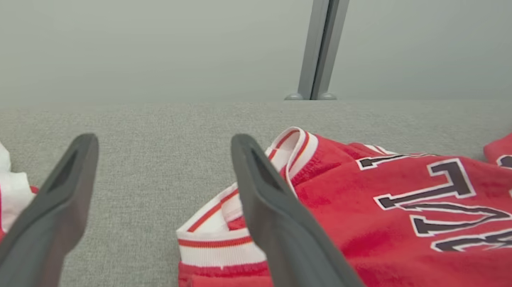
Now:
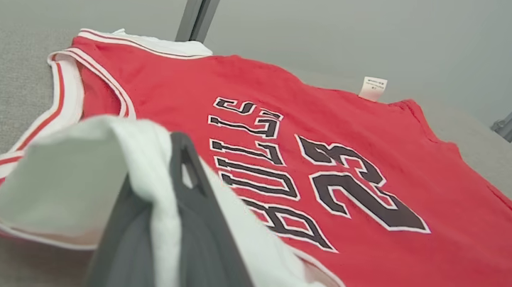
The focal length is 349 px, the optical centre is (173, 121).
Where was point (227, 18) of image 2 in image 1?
[348, 59]
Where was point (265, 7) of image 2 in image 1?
[389, 39]
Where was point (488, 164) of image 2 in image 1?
out of view
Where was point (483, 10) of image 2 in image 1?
out of view
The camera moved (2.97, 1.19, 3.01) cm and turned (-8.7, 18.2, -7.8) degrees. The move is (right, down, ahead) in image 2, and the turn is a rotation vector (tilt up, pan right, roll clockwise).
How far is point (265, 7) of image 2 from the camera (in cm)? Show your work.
Match in image 1: (389, 39)
Lens distortion: small
Without the rotation = (389, 39) rotated by (8.7, -18.2, 7.8) degrees = (274, 16)
Disparity in x = 274 − 265 = 9 px, too small to triangulate
Depth by eye ≈ 71.9 cm
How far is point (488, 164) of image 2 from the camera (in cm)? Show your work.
Match in image 1: out of view, so can't triangulate
Depth by eye ≈ 41.0 cm
